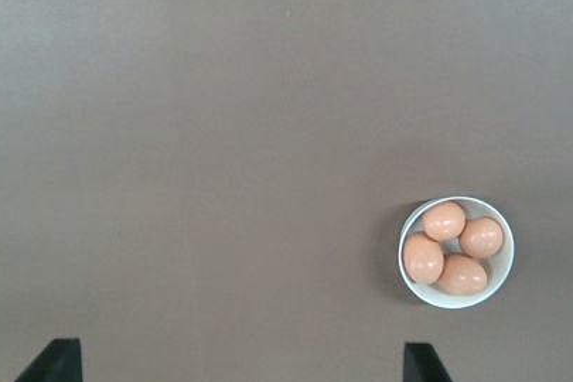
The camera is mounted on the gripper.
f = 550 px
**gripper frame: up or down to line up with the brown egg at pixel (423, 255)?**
Down.

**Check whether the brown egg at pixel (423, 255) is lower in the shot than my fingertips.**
No.

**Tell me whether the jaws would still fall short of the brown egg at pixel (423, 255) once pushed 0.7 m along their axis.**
no

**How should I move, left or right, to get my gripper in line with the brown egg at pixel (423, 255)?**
Right.

